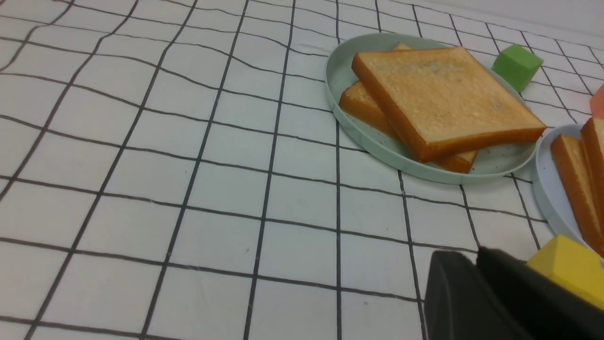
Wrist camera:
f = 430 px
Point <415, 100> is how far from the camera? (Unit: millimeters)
Approx. 316 mm.
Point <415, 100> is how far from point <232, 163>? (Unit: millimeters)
Approx. 143 mm.
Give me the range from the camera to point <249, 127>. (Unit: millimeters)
Approx. 307 mm.
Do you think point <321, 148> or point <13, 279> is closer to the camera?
Point <13, 279>.
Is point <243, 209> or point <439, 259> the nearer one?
Point <439, 259>.
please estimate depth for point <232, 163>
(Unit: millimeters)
Approx. 279 mm.
